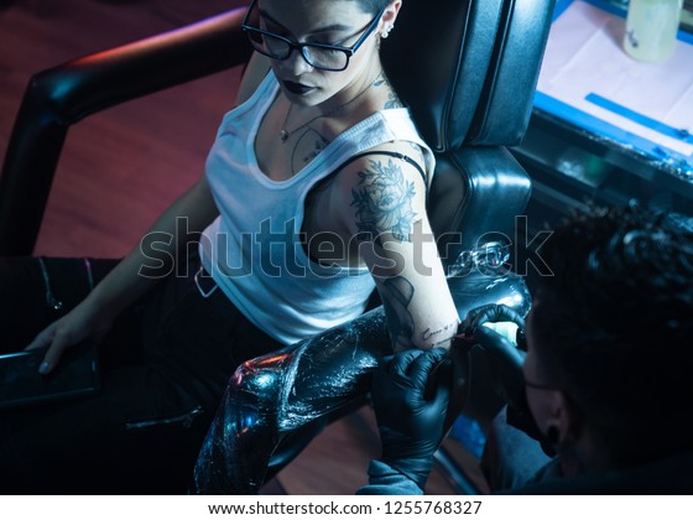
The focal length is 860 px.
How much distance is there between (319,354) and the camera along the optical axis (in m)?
1.26

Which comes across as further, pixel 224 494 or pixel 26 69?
pixel 26 69

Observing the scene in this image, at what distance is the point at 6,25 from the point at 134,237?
117 centimetres

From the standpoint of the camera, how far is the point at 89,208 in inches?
104

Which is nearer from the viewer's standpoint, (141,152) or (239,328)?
(239,328)

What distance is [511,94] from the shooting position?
1335 millimetres

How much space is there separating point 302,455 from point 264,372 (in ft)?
2.95

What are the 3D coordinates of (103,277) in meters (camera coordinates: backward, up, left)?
(-1.69, -0.04, 0.48)

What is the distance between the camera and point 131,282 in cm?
163

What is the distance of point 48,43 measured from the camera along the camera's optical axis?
314cm

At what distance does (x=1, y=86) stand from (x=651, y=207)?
7.41ft

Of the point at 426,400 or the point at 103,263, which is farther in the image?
the point at 103,263

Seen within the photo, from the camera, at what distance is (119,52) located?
163 cm

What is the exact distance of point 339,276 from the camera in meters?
1.40

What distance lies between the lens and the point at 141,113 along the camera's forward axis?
297 cm

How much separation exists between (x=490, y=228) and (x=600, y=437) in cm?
50

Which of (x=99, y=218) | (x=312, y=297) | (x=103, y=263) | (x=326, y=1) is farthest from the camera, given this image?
(x=99, y=218)

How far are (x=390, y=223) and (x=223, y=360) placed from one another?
0.46 m

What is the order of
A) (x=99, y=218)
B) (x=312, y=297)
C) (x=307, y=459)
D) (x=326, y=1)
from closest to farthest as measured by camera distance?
1. (x=326, y=1)
2. (x=312, y=297)
3. (x=307, y=459)
4. (x=99, y=218)

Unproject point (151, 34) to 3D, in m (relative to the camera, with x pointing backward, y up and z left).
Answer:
(-3.18, 0.83, 0.72)

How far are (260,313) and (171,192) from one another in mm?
1341

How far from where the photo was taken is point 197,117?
299cm

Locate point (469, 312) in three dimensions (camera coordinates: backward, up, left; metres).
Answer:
(-1.32, -0.08, -0.19)
